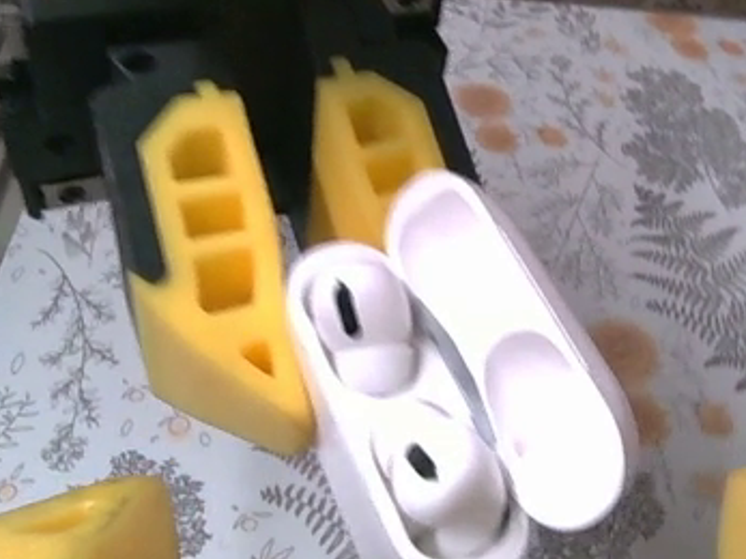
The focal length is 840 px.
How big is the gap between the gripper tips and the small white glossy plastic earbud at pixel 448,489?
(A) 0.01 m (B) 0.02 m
B
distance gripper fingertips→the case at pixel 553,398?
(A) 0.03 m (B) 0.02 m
A
